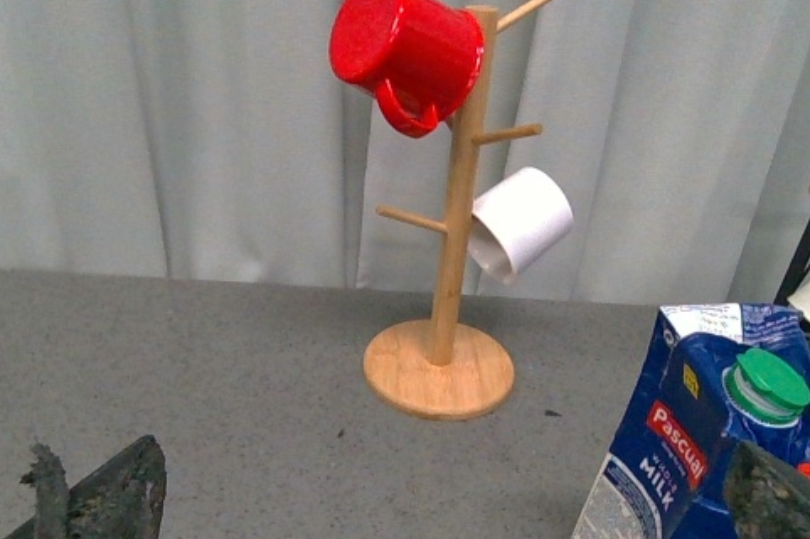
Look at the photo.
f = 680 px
In standard image pixel coordinates, would the check x(the red mug) < x(the milk) pass?
a: no
b: yes
Answer: b: yes
Which side of the frame, right or left, would you cut away to lose the milk while keeping the wooden mug tree?
a: left
b: right
Answer: b: right
Which of the wooden mug tree or the milk could a straight wire from the camera reach only using the longer length?
a: the milk
b: the wooden mug tree
Answer: b: the wooden mug tree
